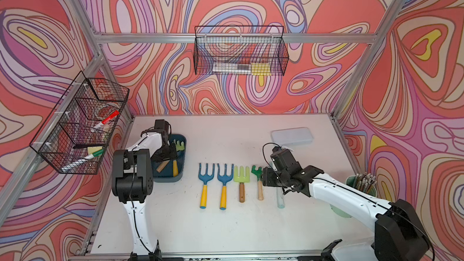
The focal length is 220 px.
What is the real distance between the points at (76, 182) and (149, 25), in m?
0.693
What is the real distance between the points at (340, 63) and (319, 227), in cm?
75.2
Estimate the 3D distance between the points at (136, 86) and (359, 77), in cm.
111.7
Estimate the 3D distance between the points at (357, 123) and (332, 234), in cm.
56.5
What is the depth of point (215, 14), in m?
0.868
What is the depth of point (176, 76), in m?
1.081
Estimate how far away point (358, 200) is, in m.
0.493
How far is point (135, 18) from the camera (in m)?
0.871
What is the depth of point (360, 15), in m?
0.864
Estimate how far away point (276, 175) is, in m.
0.752
